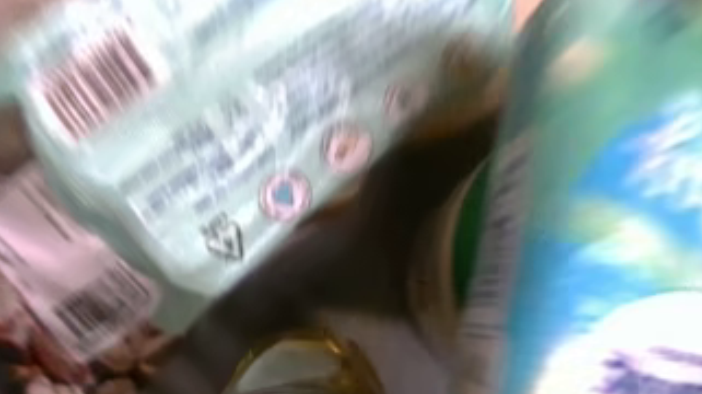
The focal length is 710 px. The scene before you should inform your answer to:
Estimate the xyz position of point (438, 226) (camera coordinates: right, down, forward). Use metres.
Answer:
(0.021, 0.008, 0.178)

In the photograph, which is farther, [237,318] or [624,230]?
[237,318]

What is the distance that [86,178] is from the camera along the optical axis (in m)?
0.160

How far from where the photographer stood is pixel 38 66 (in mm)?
157

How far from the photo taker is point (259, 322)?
0.694ft

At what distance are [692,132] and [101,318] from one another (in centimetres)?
14.0

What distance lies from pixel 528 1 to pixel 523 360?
12.8cm

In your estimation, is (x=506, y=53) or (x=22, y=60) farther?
(x=506, y=53)

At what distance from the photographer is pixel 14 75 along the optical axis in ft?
0.515

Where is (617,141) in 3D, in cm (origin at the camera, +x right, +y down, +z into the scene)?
(3.9, -0.8, 10.9)

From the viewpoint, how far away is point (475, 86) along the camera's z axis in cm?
19.0

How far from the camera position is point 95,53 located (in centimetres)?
15.9

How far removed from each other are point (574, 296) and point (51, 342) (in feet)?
0.468

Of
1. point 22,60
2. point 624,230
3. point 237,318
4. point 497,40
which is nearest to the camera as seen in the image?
point 624,230

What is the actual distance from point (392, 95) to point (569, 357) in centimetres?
9.0

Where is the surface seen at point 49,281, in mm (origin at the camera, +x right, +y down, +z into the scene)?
(-77, 21, 174)

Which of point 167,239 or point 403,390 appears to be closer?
point 167,239

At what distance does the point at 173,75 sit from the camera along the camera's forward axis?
0.162 meters

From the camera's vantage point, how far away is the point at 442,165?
22.4 centimetres

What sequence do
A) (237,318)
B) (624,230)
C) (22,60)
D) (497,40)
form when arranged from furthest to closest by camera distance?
(237,318), (497,40), (22,60), (624,230)

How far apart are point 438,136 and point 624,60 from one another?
0.362 ft

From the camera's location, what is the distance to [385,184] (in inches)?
8.71
